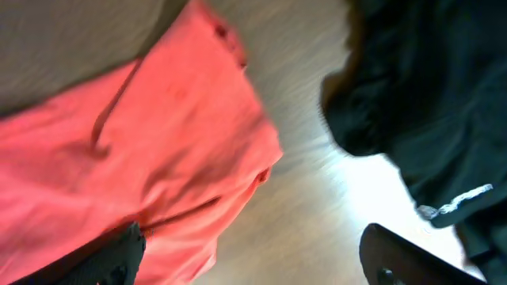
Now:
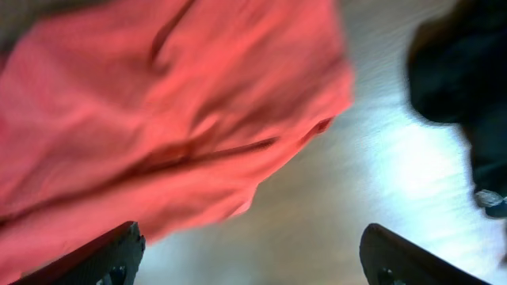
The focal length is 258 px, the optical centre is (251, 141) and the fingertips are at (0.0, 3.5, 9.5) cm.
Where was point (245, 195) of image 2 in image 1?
[206, 252]
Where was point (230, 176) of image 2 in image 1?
[186, 237]
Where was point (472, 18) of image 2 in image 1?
[362, 69]
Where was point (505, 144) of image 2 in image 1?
[420, 164]
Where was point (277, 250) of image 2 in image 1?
out of view
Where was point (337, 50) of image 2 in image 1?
[257, 111]
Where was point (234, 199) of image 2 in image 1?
[197, 258]
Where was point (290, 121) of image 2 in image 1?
[230, 178]
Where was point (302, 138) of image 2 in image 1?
[246, 189]
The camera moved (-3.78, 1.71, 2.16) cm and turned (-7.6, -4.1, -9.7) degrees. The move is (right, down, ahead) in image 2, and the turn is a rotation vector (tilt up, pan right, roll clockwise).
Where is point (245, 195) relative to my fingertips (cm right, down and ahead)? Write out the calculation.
Same point in image 1: (206, 252)
Lens distortion: small
With the camera's turn undone = (206, 252) rotated by (7.6, 4.1, 9.7) degrees = (212, 206)
Disparity in x = 212 - 245 = -33 px
Pixels from centre = 212 - 251 = -39 px
Depth = (focal length * move right - pixels from centre * move ahead) / disparity = (258 * (-3.78) - (-39) * 2.16) / (-33) = (-975.24 - (-84.24)) / (-33) = -891 / (-33) = 27.0 cm
Right of the camera = (x - centre x) * depth / focal length = (245 - 251) * 27.0 / 258 = -0.6 cm
Down from the camera = (y - centre y) * depth / focal length = (195 - 141) * 27.0 / 258 = 5.7 cm
From the fingertips = (right, down, depth) - fingertips = (-0.6, 5.7, 27.0) - (0.0, 3.5, 9.5) = (-0.6, 2.2, 17.5) cm
Would the fingertips close on that exact spot? no
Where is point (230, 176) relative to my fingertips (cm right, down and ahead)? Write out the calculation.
Same point in image 1: (186, 237)
Lens distortion: small
With the camera's turn undone = (186, 237) rotated by (7.6, 4.1, 9.7) degrees = (196, 189)
Disparity in x = 196 - 230 = -34 px
Pixels from centre = 196 - 251 = -55 px
Depth = (focal length * move right - pixels from centre * move ahead) / disparity = (258 * (-3.78) - (-55) * 2.16) / (-34) = (-975.24 - (-118.8)) / (-34) = -856.44 / (-34) = 25.2 cm
Right of the camera = (x - centre x) * depth / focal length = (230 - 251) * 25.2 / 258 = -2.1 cm
Down from the camera = (y - centre y) * depth / focal length = (176 - 141) * 25.2 / 258 = 3.4 cm
From the fingertips = (right, down, depth) - fingertips = (-2.1, 3.4, 25.2) - (0.0, 3.5, 9.5) = (-2.1, -0.1, 15.7) cm
Would the fingertips close on that exact spot? no
